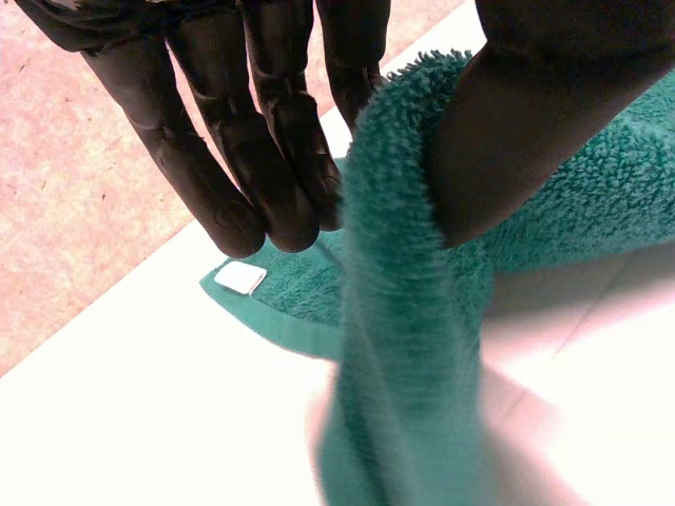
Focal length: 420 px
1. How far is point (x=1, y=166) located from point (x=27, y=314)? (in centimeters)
19cm
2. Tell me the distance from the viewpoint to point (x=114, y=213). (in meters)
0.56m
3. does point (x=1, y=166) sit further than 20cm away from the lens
yes
